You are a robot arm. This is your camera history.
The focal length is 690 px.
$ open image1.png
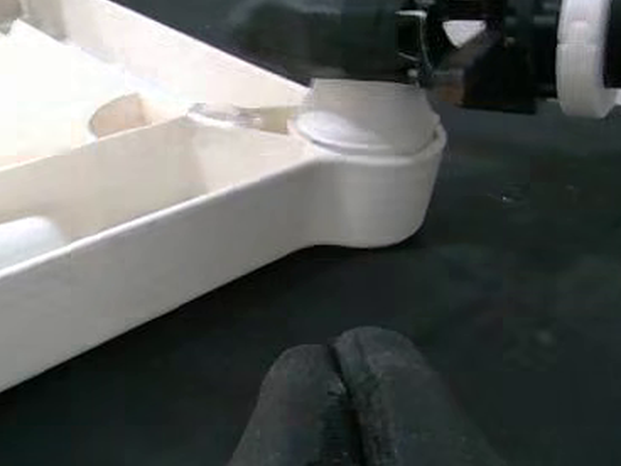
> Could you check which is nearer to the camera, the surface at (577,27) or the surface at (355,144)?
the surface at (577,27)
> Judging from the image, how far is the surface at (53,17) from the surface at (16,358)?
28.8 cm
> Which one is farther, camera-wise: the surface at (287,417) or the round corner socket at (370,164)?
the round corner socket at (370,164)
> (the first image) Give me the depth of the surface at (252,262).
22.1 cm
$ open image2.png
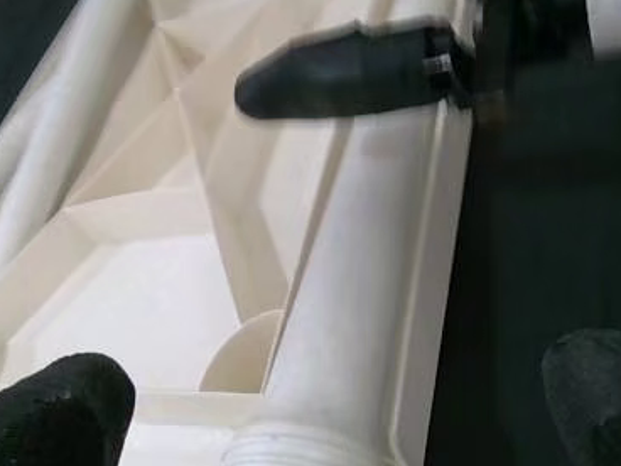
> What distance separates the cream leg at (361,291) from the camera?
22.7 cm
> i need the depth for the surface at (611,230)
26.9 cm
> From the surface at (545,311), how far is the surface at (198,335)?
15.6 cm
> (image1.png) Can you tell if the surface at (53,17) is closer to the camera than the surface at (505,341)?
no
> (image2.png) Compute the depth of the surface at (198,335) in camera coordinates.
32.3 cm
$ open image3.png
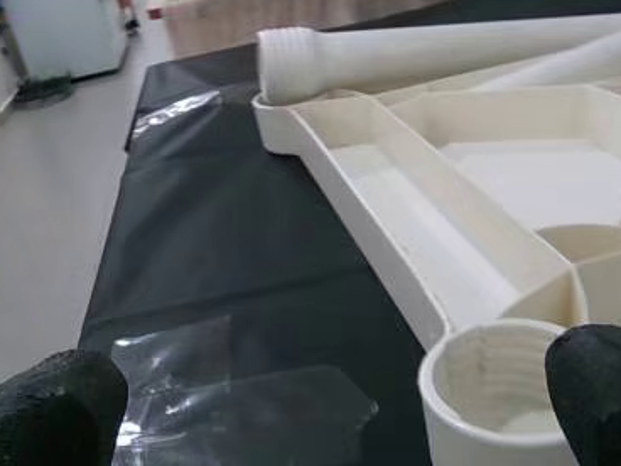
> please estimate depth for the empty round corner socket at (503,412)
21.8 cm
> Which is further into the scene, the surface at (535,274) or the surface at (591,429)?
the surface at (535,274)
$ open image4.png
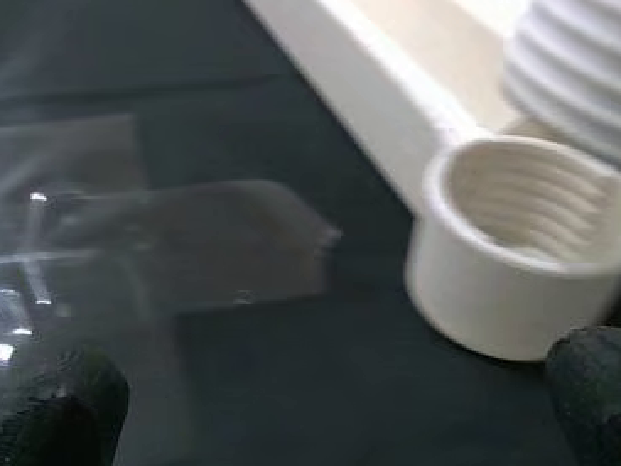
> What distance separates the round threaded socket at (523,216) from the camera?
18.0 cm
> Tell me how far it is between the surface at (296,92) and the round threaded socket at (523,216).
11.4 cm
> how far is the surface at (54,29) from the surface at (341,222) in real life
15.9 cm
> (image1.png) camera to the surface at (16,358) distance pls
16.8 cm
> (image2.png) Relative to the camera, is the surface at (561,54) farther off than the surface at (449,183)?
no
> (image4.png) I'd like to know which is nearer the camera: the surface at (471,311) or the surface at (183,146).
the surface at (471,311)
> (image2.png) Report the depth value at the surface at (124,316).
36.5 cm
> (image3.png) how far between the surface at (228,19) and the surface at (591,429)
134.1 cm
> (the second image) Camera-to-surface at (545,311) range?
26.2 cm
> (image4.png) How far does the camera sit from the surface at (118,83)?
25.5 cm
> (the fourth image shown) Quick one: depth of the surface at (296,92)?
26.3 cm
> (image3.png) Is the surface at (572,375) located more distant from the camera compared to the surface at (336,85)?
no
